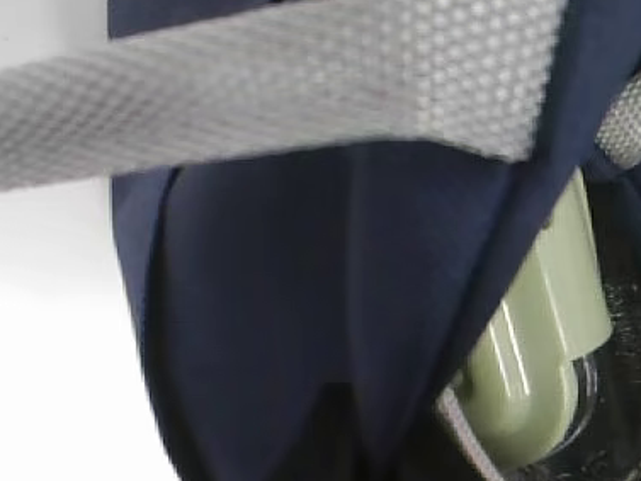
Along the camera's viewing axis, the lunch box lid at 543,345 is 17.6 centimetres out.
Along the camera's viewing axis, point 24,131 is 10.3 centimetres out.
The camera is separated from point 546,111 by 10.1 centimetres.
Point 308,447 lies at roughly 9.6 centimetres from the camera.
The nearer to the camera, of point 84,19 and point 500,203, is point 500,203.
The range from the camera to point 68,361 is 27.8 centimetres.
